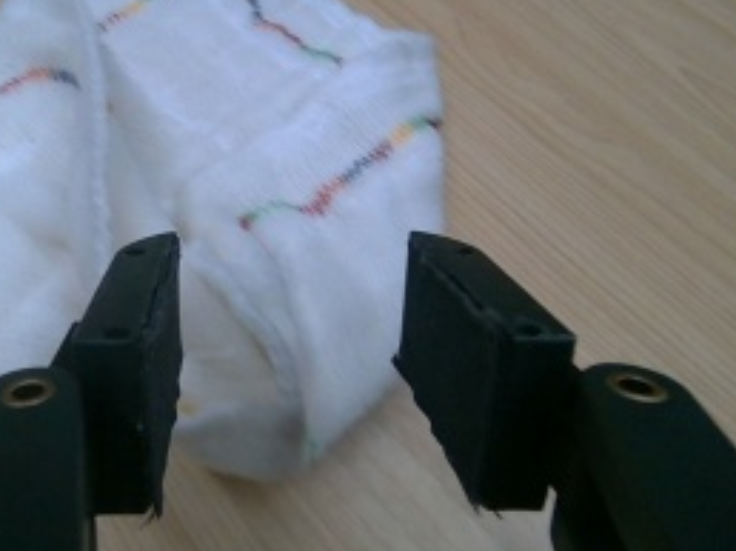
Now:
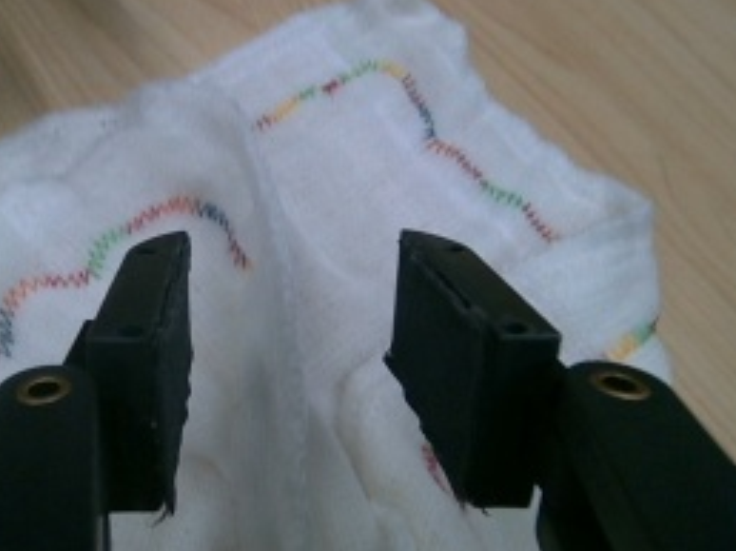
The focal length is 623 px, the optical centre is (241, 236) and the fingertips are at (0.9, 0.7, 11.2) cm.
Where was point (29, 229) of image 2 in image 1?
out of view
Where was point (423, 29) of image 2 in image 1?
out of view
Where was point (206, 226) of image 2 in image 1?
[61, 87]
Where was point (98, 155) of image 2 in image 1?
out of view
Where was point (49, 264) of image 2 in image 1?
out of view
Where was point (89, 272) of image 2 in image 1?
out of view
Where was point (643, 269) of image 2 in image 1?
[424, 83]
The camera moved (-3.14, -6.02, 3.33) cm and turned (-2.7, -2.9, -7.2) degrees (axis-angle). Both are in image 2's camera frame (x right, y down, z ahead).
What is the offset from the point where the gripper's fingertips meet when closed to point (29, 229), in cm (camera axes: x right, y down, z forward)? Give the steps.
Match in image 1: out of view, so can't triangulate
Depth ~ 15.4 cm
Right of the camera = (x - centre x) * depth / focal length = (29 - 241) * 15.4 / 623 = -5.2 cm
Down from the camera = (y - centre y) * depth / focal length = (229 - 236) * 15.4 / 623 = -0.2 cm
Offset = (right, down, depth) - fingertips = (-5.2, -0.2, 15.4) - (0.9, 0.7, 11.2) = (-6.1, -0.9, 4.2) cm
Would the fingertips close on that exact spot? no
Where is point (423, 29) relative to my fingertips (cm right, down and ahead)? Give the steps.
Match in image 1: out of view, so can't triangulate
Depth ~ 21.2 cm
Right of the camera = (x - centre x) * depth / focal length = (423 - 241) * 21.2 / 623 = 6.2 cm
Down from the camera = (y - centre y) * depth / focal length = (29 - 236) * 21.2 / 623 = -7.0 cm
Offset = (right, down, depth) - fingertips = (6.2, -7.0, 21.2) - (0.9, 0.7, 11.2) = (5.3, -7.7, 10.0) cm
Would the fingertips close on that exact spot? no
